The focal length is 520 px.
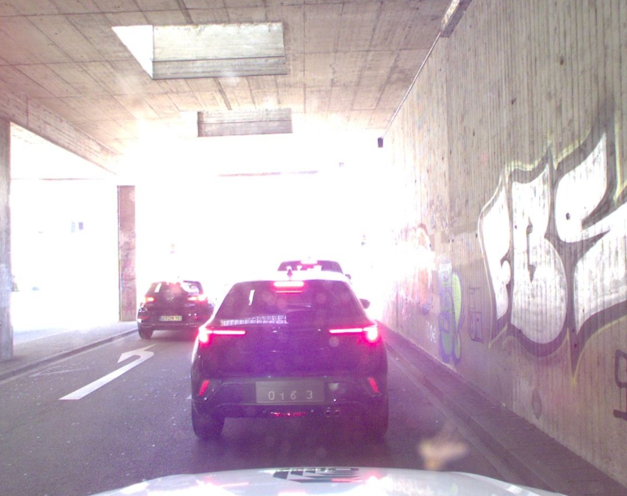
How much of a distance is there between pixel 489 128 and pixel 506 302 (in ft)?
6.22

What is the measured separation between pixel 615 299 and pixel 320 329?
2.19m

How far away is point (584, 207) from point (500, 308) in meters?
1.91

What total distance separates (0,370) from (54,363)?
1.17m

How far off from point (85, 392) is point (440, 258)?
209 inches

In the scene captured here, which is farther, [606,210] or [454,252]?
[454,252]

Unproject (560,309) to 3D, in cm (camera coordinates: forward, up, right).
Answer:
(423, -49, 200)

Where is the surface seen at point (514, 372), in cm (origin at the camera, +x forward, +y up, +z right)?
(517, -122, 199)

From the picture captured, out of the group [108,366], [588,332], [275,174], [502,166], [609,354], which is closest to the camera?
[609,354]

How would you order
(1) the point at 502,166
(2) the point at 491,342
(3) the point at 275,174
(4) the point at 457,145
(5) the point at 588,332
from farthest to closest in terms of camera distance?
1. (3) the point at 275,174
2. (4) the point at 457,145
3. (2) the point at 491,342
4. (1) the point at 502,166
5. (5) the point at 588,332

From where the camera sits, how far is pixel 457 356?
7147mm

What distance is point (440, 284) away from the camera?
8.02 meters

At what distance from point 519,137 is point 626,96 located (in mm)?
1694

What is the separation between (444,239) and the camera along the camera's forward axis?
7735 mm

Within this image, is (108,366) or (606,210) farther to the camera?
(108,366)

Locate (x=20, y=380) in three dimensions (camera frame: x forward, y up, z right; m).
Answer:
(7.45, -1.89, -4.23)

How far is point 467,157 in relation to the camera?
21.8ft

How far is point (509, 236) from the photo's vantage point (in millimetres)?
5279

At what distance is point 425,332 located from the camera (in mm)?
9083

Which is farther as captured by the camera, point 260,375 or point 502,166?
point 502,166

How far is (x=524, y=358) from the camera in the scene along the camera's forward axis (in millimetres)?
4950

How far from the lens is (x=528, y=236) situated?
4.84 meters

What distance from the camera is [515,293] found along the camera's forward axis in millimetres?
5169
